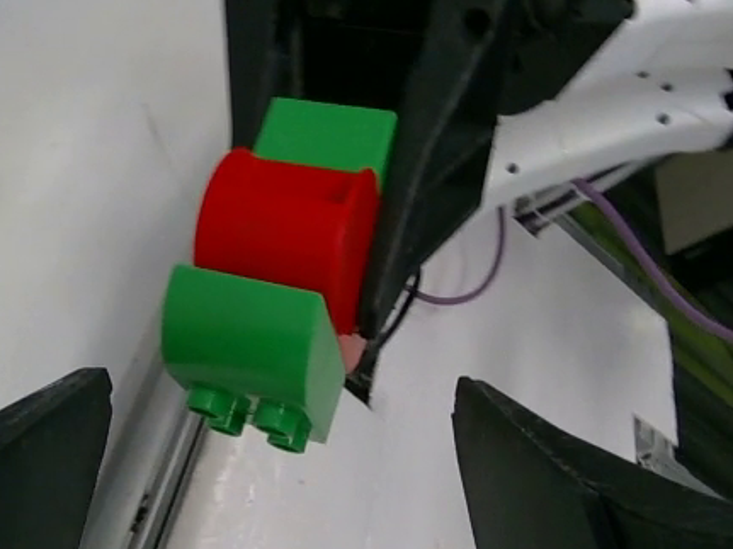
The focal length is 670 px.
(1) what depth is point (618, 199) at
Solution: About 352.0 centimetres.
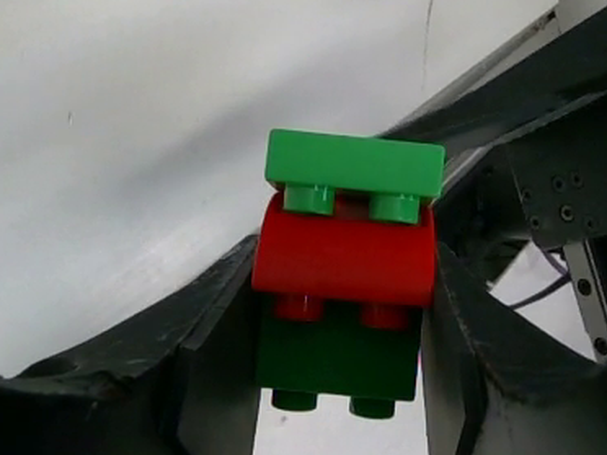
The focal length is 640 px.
(2) what depth is point (314, 159) at
Solution: About 12.1 centimetres.
